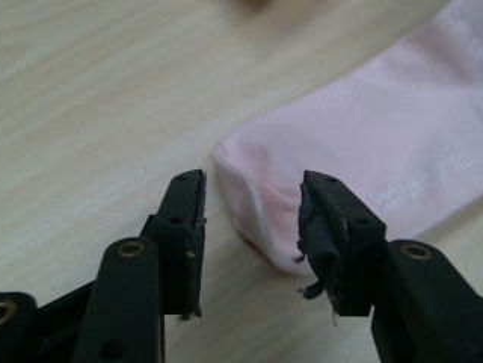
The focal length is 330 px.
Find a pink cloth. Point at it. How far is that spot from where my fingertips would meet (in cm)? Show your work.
Where the fingertips would meet: at (252, 203), depth ≈ 11.4 cm
Pink cloth: at (423, 129), depth ≈ 14.6 cm
Forward = object depth - fingertip depth = 14.6 - 11.4 = 3.2 cm
Right of the fingertips ≈ 7.9 cm
Down from the fingertips ≈ -3.1 cm
Distance = √(forward² + right² + down²) = √(3.2² + 7.9² + (-3.1)²) = 9.1 cm
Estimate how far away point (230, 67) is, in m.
0.165
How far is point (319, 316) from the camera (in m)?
0.119
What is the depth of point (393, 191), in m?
0.135
